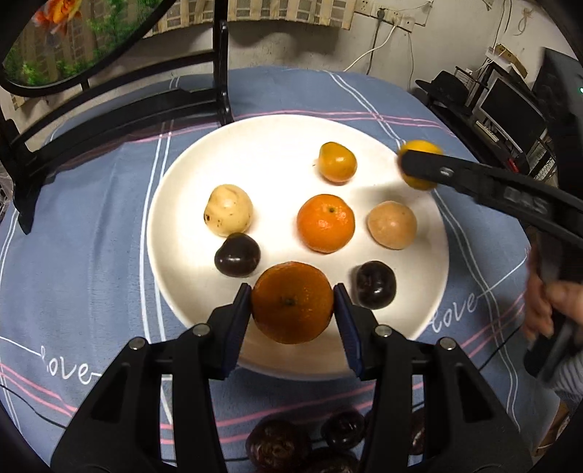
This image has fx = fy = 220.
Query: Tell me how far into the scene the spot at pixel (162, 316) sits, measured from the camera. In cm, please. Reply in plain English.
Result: The camera sees the spot at pixel (162, 316) at a depth of 13.7 cm.
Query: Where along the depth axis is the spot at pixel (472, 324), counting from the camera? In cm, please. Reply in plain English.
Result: From the lens, the spot at pixel (472, 324) is about 15.3 cm away.
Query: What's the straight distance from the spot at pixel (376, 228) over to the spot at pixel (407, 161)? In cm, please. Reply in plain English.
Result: The 3D distance between the spot at pixel (376, 228) and the spot at pixel (407, 161) comes to 6.7 cm.
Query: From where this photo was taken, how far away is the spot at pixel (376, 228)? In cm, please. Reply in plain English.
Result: The z-distance from the camera to the spot at pixel (376, 228) is 17.9 cm.
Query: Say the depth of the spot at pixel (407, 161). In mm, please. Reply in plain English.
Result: The spot at pixel (407, 161) sits 128 mm from the camera.
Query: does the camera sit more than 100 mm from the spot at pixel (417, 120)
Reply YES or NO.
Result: YES
